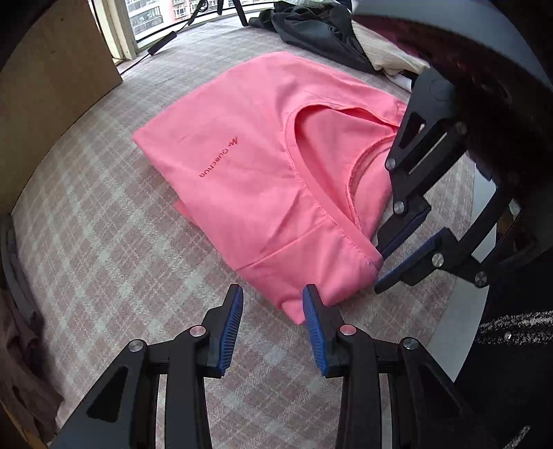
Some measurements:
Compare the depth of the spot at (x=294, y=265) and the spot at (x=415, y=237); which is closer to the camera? The spot at (x=294, y=265)
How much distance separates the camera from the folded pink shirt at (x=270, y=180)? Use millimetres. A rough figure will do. 155 mm
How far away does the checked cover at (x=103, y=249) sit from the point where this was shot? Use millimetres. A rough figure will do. 162 mm
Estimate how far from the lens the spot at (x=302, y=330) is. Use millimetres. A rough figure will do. 154 mm
